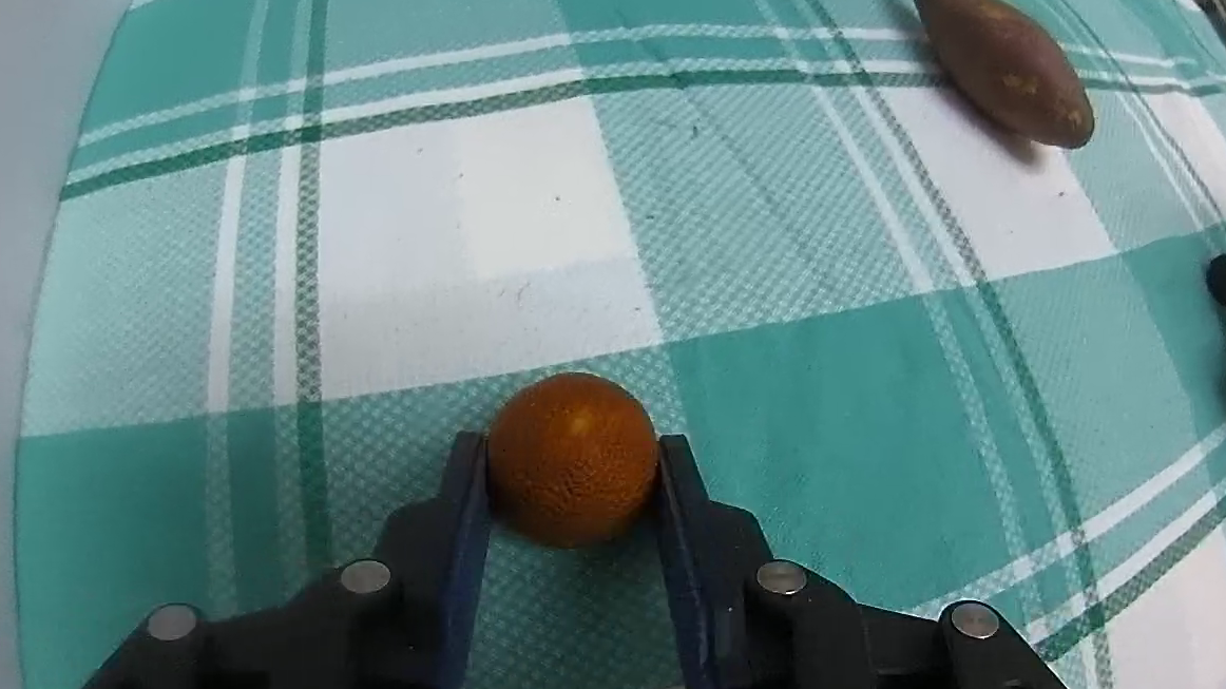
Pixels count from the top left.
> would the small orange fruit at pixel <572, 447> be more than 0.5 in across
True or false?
true
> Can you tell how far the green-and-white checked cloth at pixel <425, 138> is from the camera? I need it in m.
0.169 m
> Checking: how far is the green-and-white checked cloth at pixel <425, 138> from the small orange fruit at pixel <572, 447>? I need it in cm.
10.0 cm
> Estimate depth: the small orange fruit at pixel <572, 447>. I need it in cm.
10.5 cm
